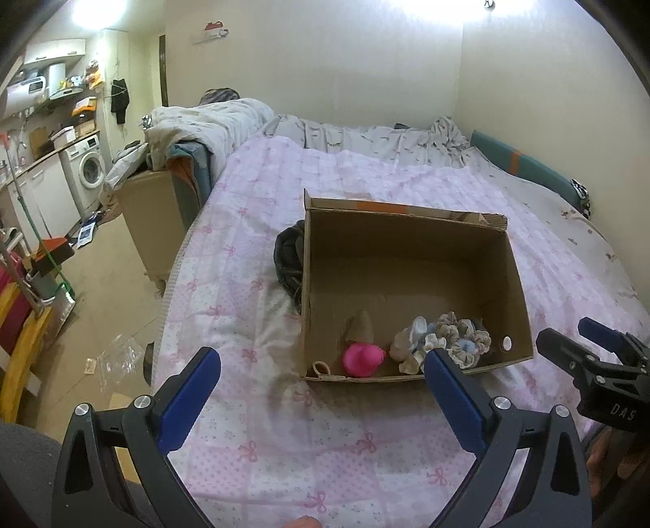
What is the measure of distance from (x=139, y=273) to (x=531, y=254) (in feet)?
5.361

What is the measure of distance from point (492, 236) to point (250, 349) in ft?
1.218

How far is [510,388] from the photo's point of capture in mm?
241

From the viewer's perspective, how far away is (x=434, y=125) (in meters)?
1.377

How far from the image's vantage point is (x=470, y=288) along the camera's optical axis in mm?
353

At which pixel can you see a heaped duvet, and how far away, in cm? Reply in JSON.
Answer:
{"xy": [202, 126], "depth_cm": 49.1}

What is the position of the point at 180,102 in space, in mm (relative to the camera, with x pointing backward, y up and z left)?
(-1180, 1172, 959)

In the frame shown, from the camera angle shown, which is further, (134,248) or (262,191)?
(134,248)

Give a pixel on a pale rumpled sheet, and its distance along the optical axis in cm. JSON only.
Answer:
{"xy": [386, 137], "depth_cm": 121.9}

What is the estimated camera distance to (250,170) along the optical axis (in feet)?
1.996

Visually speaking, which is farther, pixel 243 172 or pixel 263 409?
pixel 243 172

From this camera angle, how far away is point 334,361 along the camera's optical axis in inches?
11.82

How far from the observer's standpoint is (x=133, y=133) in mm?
2103

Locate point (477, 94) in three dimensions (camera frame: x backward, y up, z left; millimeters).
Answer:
(-1133, 1254, -1069)

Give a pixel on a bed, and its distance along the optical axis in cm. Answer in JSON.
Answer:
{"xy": [284, 446], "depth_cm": 21.4}

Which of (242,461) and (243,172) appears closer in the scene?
(242,461)

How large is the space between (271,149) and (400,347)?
0.738 m

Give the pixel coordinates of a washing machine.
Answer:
[89,171]

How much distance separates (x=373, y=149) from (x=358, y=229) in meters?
0.892

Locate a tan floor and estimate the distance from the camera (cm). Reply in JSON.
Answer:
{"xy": [109, 284], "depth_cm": 103.2}

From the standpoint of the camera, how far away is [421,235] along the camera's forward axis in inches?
12.24

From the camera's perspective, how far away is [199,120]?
59.1cm

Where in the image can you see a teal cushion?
(524, 162)
